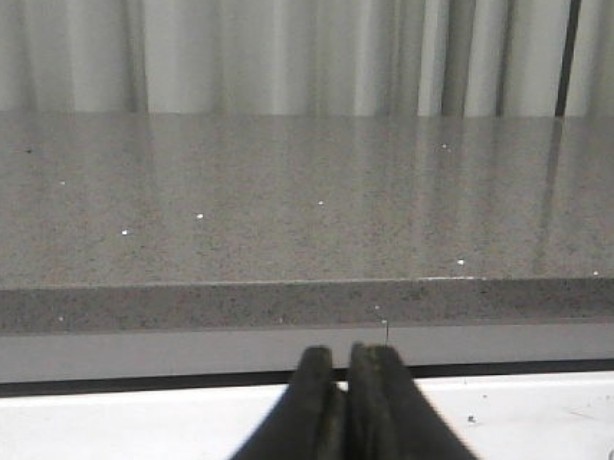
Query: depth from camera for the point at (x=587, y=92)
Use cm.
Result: 116.8 cm
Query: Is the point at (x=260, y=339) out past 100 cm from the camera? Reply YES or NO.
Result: NO
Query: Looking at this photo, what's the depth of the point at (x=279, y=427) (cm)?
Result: 8.9 cm
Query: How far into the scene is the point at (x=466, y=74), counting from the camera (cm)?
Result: 116.7 cm
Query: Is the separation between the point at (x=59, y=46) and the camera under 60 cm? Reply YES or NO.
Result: NO
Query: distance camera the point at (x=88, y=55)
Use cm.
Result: 111.9 cm
